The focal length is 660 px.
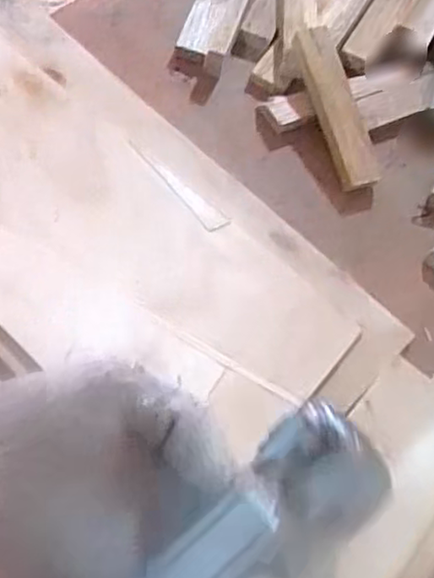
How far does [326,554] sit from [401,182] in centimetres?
41.3

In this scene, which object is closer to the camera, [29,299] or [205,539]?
[205,539]

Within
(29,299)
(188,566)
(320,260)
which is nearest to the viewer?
(188,566)

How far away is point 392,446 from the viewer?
51.6 centimetres

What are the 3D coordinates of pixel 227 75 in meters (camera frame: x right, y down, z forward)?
(0.012, -0.214, 0.643)

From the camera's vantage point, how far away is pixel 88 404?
0.28m

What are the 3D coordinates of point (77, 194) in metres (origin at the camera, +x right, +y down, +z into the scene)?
(-0.118, -0.080, 0.542)

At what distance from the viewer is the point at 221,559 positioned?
0.863 ft

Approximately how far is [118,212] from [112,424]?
29.4cm

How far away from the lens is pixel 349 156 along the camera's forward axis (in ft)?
1.98

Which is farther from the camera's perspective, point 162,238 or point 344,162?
point 344,162

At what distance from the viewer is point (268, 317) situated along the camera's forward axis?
1.754 ft

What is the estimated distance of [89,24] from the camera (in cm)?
64.5

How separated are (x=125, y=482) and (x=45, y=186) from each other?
0.32 m

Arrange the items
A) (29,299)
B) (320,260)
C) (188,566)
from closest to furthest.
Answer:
(188,566) < (29,299) < (320,260)

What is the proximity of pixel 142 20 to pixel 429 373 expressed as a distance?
16.79 inches

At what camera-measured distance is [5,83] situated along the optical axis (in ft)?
1.88

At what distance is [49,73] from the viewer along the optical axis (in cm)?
59.8

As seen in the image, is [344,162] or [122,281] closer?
[122,281]

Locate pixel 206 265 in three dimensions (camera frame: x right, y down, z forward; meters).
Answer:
(-0.009, -0.020, 0.546)

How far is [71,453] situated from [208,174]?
34.8 cm

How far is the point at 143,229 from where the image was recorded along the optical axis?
546 mm

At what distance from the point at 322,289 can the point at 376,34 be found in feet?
0.94
